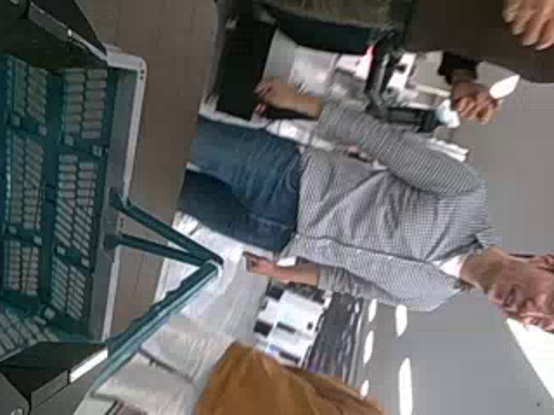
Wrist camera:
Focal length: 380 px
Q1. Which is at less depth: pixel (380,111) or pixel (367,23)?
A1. pixel (367,23)

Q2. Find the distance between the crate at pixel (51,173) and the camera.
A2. 36.8 cm

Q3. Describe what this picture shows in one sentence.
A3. A sideways view of an indoor space shows a person in a checked shirt and jeans, with a teal slatted plastic container on the left and other people partly in view.

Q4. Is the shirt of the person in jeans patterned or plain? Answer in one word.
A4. Patterned

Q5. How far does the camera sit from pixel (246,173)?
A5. 103.8 cm

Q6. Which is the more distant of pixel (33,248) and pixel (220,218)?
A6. pixel (220,218)

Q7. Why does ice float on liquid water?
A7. Ice floats because it is less dense than liquid water.

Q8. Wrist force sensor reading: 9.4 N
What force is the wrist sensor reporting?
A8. The wrist sensor is reporting a force of 9.4 N.

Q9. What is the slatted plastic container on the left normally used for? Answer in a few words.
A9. Holding and carrying items

